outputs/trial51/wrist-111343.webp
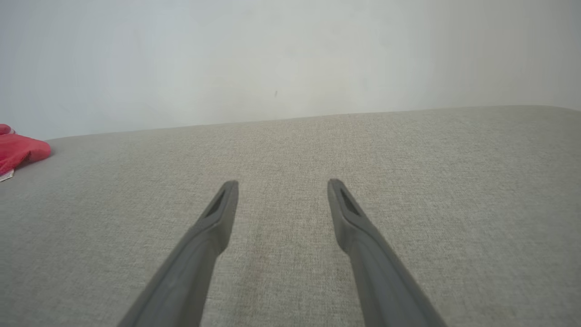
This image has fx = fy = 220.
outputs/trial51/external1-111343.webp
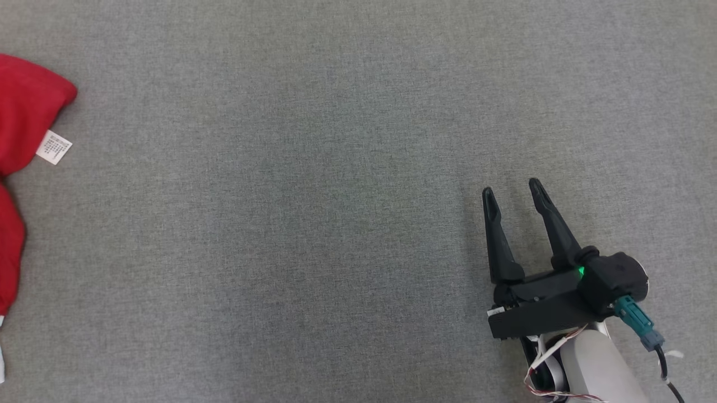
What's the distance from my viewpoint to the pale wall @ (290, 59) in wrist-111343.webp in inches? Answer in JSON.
{"value_in": 16.8}
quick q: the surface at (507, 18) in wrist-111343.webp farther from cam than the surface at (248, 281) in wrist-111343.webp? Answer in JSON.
{"value": true}
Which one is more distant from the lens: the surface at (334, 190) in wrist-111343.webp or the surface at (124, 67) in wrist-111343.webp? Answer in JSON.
{"value": "surface at (124, 67) in wrist-111343.webp"}
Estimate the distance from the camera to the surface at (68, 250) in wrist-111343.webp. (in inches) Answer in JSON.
{"value_in": 6.2}
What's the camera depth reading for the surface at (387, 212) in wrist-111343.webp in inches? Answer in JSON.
{"value_in": 6.1}
